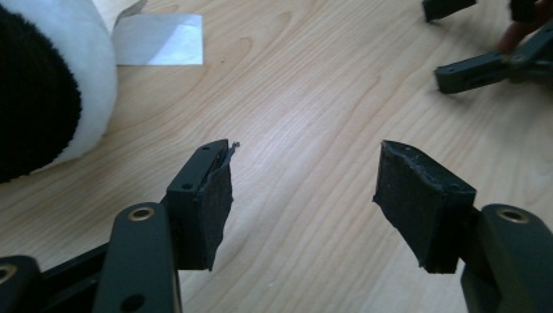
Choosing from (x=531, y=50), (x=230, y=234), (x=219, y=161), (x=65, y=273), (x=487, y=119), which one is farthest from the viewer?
(x=487, y=119)

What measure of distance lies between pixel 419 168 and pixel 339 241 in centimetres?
8.6

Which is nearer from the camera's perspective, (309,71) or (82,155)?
(82,155)

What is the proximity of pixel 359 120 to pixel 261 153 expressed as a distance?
0.243ft

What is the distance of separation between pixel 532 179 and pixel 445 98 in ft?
0.264

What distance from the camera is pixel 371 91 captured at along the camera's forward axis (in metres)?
0.211

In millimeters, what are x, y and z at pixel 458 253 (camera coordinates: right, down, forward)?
(48, 25, 74)

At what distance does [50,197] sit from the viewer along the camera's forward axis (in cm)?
14.4

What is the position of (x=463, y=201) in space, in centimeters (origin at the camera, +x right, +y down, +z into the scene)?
(4.6, 1.1, 6.9)

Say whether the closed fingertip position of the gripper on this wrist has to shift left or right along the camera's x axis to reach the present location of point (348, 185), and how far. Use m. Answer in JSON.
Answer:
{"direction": "right", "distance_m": 0.034}

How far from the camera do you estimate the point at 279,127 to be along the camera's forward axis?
0.604 feet

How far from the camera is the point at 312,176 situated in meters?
0.171

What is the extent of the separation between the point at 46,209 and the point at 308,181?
0.138 meters

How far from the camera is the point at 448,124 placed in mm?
207

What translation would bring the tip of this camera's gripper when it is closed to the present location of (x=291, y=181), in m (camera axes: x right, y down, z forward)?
(-0.001, 0.013, 0.055)

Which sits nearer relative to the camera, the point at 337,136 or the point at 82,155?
the point at 82,155

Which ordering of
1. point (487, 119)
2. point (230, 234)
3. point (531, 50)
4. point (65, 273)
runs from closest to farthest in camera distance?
point (65, 273), point (230, 234), point (531, 50), point (487, 119)

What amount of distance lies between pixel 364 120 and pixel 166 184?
0.135m

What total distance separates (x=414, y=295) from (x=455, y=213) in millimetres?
100

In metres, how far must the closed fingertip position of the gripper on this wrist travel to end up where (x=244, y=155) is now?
0.066

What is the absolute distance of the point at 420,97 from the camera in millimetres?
216

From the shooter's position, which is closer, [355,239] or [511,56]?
[355,239]

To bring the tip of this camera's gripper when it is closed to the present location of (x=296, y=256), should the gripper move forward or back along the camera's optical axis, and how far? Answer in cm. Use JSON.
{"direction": "forward", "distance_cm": 3.6}

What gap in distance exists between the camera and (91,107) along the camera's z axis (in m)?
0.126

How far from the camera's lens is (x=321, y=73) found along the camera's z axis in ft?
0.696

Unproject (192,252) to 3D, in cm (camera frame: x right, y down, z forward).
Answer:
(-2.2, 2.6, 7.5)

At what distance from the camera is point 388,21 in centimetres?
25.7
